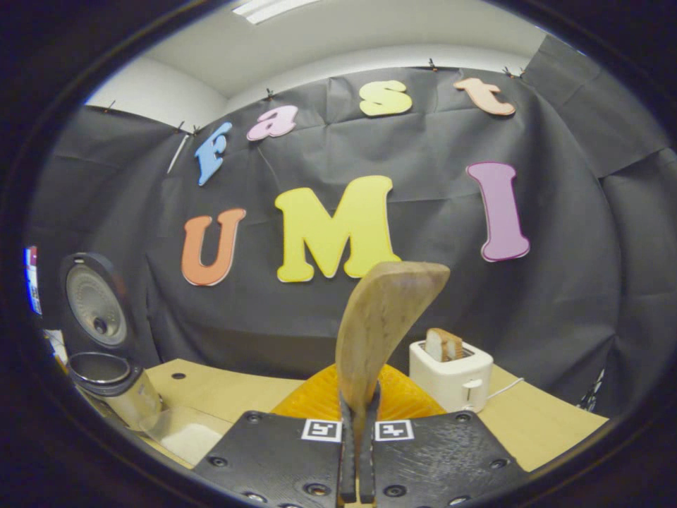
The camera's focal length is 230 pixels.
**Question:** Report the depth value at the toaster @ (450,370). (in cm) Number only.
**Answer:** 31.4

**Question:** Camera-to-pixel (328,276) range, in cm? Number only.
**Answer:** 61.3

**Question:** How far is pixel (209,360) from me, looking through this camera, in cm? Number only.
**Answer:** 70.0

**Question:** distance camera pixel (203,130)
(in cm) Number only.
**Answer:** 96.5

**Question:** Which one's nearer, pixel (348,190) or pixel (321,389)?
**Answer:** pixel (321,389)

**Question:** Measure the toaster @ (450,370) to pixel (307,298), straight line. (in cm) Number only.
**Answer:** 42.0

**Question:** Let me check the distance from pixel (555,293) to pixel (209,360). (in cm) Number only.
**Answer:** 119.5

